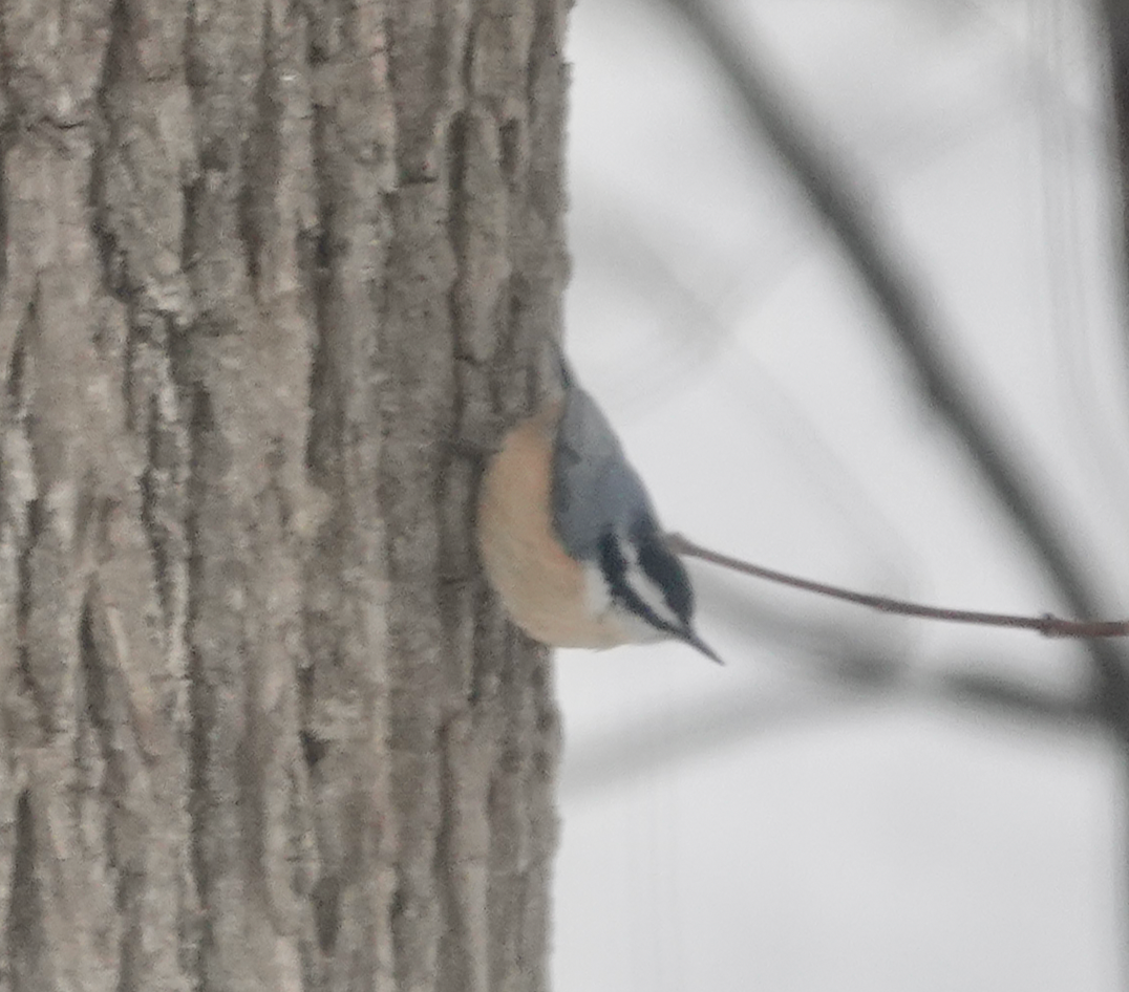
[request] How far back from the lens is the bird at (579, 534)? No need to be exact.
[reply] 64 cm.
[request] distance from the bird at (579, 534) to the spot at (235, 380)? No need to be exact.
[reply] 12 cm.
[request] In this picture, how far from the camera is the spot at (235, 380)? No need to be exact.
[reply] 58 cm.
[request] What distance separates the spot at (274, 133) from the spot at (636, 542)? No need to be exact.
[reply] 16 cm.
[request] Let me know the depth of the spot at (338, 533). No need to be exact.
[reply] 60 cm.
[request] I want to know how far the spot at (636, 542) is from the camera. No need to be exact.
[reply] 63 cm.
